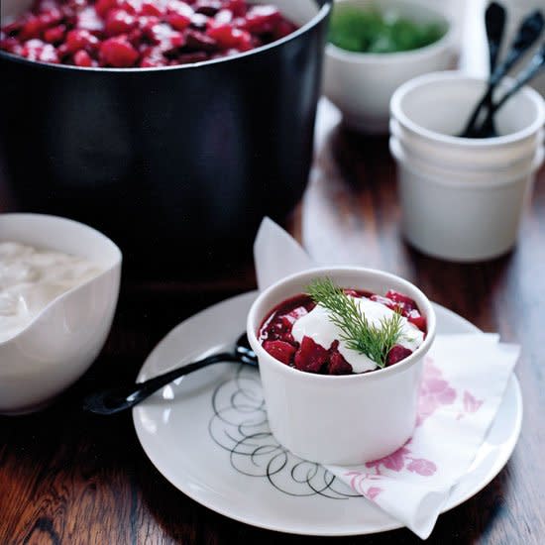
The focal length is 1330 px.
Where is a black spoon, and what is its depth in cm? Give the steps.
Location: (156, 383)
Endpoints: (84, 409), (251, 350)
Apparent size = √((251 − 84)² + (409 − 350)²) = 177 px
Actual size ≈ 9.4 cm
Distance = focal length × actual size / apparent size = 1330 × 9.4 / 177 = 70.6 cm
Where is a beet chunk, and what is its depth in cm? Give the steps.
Location: (310, 356)
Endpoints: (307, 372), (313, 340)
Apparent size = √((313 − 307)² + (372 − 340)²) = 33 px
Actual size ≈ 1.6 cm
Distance = focal length × actual size / apparent size = 1330 × 1.6 / 33 = 64.5 cm
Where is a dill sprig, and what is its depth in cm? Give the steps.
Location: (357, 322)
Endpoints: (310, 283), (389, 349)
Apparent size = √((389 − 310)² + (349 − 283)²) = 103 px
Actual size ≈ 5.1 cm
Distance = focal length × actual size / apparent size = 1330 × 5.1 / 103 = 65.9 cm
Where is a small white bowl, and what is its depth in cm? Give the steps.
Location: (348, 397)
Endpoints: (330, 269), (348, 463)
Apparent size = √((348 − 330)² + (463 − 269)²) = 195 px
Actual size ≈ 9.7 cm
Distance = focal length × actual size / apparent size = 1330 × 9.7 / 195 = 66.2 cm
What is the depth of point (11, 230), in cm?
76.6
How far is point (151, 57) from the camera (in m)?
0.752
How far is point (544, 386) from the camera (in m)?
0.741
